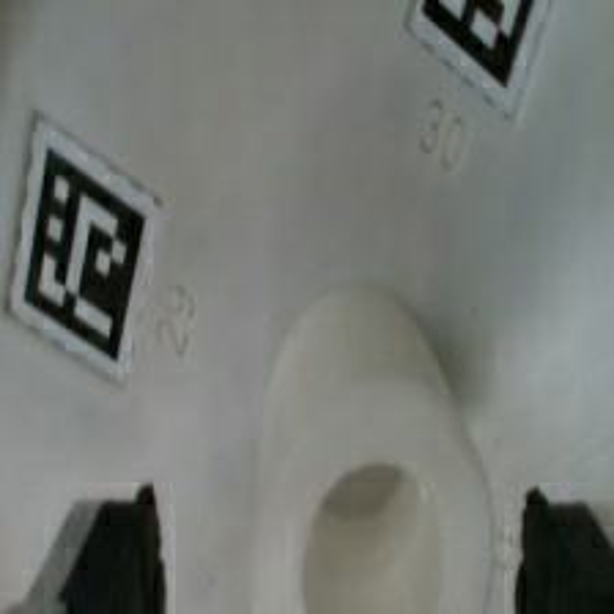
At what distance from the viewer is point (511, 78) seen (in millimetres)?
82

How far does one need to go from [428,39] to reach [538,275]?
3.6 cm

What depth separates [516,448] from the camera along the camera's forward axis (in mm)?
98

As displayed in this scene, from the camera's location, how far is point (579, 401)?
0.310ft

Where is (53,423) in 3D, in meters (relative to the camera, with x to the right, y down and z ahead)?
(-0.055, 0.015, 0.093)

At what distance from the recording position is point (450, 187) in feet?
0.280

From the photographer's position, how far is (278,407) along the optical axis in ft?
0.268

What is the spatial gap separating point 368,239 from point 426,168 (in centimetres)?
1.3

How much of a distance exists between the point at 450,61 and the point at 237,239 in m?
0.045

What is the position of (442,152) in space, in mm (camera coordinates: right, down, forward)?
(25, -16, 84)

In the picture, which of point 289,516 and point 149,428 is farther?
point 149,428

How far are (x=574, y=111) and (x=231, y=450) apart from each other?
79 millimetres

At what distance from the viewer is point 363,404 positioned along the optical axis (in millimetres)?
67

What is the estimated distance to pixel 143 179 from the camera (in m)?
0.083

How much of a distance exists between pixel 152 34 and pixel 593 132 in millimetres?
84

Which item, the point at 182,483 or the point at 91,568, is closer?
the point at 91,568

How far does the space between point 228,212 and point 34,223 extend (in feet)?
0.124

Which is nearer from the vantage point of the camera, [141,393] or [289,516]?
[289,516]

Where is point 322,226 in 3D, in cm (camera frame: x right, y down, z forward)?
(0.2, -0.8, 8.6)

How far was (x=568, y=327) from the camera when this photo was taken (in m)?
0.091

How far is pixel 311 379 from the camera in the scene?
2.95 inches
